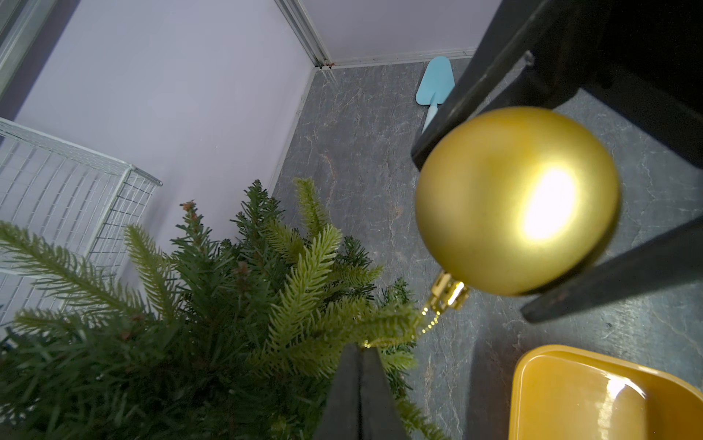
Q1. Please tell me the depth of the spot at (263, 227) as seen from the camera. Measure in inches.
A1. Approximately 7.9 inches.

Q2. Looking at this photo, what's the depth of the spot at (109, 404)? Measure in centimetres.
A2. Approximately 10.8 centimetres.

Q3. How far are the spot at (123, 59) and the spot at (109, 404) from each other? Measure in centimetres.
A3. Approximately 43.5 centimetres.

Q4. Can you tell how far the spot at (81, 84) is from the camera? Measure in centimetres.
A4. Approximately 32.1 centimetres.

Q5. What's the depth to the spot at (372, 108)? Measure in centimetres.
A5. Approximately 53.3 centimetres.

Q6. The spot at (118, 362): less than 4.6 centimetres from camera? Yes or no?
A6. No.

